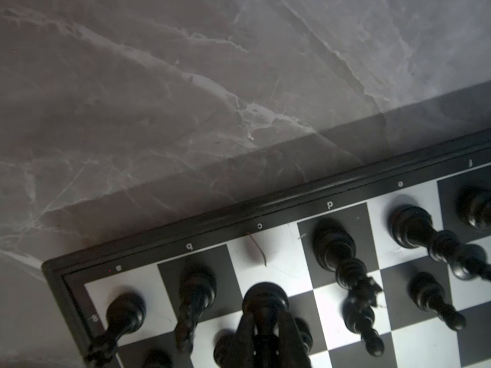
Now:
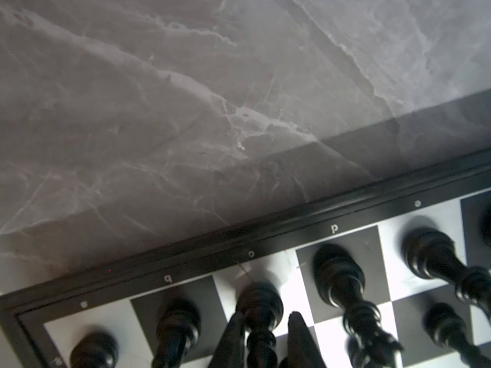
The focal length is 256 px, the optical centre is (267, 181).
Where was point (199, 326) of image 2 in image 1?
[215, 288]
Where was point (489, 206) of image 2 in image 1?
[462, 187]
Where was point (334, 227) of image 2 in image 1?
[330, 203]
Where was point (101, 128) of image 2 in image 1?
[134, 121]
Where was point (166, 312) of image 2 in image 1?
[187, 275]
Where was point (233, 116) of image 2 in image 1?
[245, 111]
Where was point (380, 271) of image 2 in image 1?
[369, 242]
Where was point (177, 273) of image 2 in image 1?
[197, 242]
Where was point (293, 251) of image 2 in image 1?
[295, 224]
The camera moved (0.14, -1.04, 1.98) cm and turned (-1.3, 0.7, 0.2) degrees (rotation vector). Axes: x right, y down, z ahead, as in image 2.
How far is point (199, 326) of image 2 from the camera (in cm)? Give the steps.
In image 1: (215, 288)
Lens distortion: small, but non-square pixels can throw off triangulation
Depth by eye: about 10.7 cm
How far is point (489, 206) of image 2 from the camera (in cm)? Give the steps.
In image 1: (462, 187)
Lens distortion: small
With the camera's turn undone = (462, 187) rotated by (1.3, -0.7, -0.2) degrees = (457, 180)
Shift in x = 457 - 489 = -32 px
Pixels from centre = 457 - 267 = 190 px
Depth = (focal length * move right - pixels from centre * move ahead) / shift = (256 * 0.14 - 190 * 1.98) / (-32) = (35.84 - 376.2) / (-32) = -340.36 / (-32) = 10.6 cm
